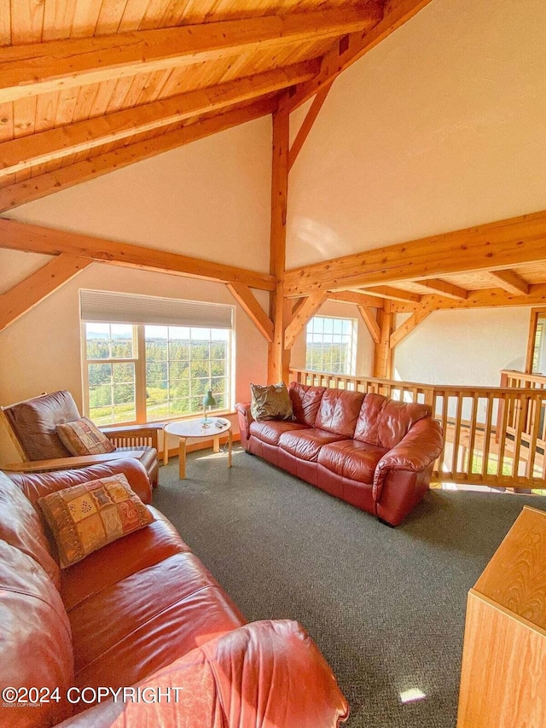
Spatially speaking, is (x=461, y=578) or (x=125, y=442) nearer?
(x=461, y=578)

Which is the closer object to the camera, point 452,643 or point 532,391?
point 452,643

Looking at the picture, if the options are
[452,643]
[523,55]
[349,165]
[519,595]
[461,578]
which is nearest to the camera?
[519,595]

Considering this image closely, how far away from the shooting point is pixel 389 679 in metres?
1.32

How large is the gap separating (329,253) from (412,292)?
2.74 metres

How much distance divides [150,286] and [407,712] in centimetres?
385

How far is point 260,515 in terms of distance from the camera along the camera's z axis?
2551 millimetres

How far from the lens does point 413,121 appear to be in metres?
3.00

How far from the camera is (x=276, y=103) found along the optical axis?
4.29 m

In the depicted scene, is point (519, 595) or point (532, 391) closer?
point (519, 595)

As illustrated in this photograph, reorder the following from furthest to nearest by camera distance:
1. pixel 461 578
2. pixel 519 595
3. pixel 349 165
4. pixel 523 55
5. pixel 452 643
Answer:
pixel 349 165, pixel 523 55, pixel 461 578, pixel 452 643, pixel 519 595

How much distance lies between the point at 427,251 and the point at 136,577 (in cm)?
345

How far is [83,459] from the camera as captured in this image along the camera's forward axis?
84.9 inches

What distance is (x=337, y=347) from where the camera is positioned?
6281mm

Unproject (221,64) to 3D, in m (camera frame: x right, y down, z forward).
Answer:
(-0.46, -2.64, 2.60)

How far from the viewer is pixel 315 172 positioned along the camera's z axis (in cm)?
399

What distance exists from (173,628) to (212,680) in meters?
0.42

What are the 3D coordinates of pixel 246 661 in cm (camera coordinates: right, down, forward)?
(-7, 81, 80)

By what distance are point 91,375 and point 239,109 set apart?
3871mm

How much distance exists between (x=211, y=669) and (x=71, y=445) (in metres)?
2.11

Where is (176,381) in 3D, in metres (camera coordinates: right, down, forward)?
(-1.27, 0.23, 3.86)

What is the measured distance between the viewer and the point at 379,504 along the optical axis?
8.03 ft

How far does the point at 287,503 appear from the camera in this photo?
9.04 ft
